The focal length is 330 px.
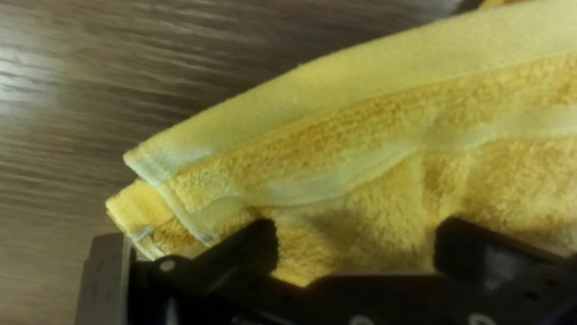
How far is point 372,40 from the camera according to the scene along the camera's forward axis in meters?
0.11

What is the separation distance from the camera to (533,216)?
4.95 inches

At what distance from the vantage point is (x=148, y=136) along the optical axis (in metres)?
0.13

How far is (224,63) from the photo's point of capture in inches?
4.59

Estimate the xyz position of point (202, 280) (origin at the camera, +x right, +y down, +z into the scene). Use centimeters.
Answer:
(-2.3, 3.2, 8.9)

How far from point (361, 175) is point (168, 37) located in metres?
0.08

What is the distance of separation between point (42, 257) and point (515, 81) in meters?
0.20

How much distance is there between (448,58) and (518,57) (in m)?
0.02

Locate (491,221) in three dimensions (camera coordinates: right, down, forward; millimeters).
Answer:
(78, 22, 128)

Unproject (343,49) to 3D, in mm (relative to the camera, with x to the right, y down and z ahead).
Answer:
(19, -39, 114)

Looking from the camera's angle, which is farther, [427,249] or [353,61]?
[427,249]

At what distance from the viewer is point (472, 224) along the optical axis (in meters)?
0.12

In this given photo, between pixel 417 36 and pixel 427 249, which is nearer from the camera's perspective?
pixel 417 36

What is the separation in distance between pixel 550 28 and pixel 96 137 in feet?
0.53

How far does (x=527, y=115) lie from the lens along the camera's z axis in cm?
11.4

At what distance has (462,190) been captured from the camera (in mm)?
125

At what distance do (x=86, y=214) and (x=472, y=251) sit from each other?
152 millimetres

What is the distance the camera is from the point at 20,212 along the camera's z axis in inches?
5.59

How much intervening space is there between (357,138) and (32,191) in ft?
0.44

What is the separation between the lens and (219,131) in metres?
0.12
